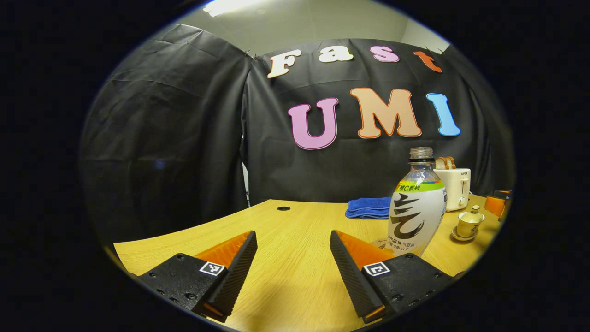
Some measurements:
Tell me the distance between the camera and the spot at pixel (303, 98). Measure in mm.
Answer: 743
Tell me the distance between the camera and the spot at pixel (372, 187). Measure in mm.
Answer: 652
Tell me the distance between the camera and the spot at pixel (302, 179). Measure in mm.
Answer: 754
